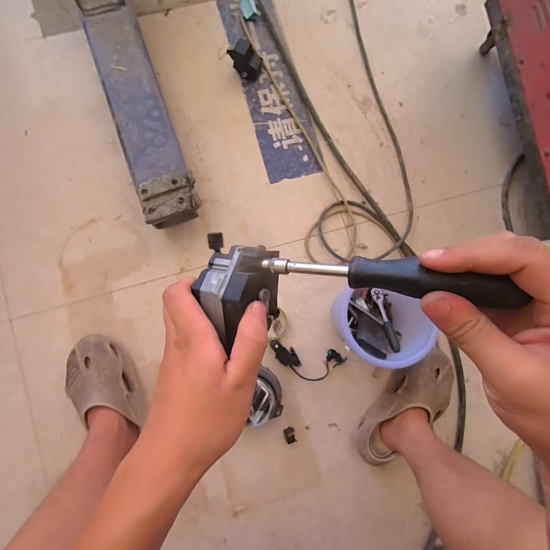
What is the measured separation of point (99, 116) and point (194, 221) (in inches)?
13.40

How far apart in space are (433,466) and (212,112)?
2.816ft

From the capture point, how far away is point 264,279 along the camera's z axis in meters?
0.235

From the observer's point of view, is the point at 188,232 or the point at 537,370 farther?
the point at 188,232

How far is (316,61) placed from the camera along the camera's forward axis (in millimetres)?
801

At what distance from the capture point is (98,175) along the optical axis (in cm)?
71.7

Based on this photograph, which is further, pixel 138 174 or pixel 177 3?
pixel 177 3

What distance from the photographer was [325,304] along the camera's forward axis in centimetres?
73.1

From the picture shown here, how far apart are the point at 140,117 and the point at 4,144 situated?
0.341m

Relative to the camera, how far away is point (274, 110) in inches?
30.56

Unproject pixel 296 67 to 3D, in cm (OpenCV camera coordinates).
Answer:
(5.5, -54.0, 79.4)

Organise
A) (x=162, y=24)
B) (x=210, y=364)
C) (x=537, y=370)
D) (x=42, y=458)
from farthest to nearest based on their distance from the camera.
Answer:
(x=162, y=24)
(x=42, y=458)
(x=210, y=364)
(x=537, y=370)

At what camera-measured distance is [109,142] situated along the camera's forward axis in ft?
2.377

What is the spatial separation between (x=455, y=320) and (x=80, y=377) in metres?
0.692

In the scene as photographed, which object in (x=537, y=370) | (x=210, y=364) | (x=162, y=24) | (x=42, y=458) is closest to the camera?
(x=537, y=370)

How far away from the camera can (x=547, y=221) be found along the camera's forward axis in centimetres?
71.0

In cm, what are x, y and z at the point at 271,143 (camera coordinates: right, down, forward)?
(-1.0, -33.0, 76.8)

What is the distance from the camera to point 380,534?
699mm

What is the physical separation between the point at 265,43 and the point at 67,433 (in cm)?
104.9

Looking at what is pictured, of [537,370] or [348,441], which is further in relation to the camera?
[348,441]

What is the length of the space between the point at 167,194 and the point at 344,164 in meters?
0.436

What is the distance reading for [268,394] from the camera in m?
0.642

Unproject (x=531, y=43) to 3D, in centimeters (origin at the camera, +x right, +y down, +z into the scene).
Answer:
(55.9, -50.6, 66.5)
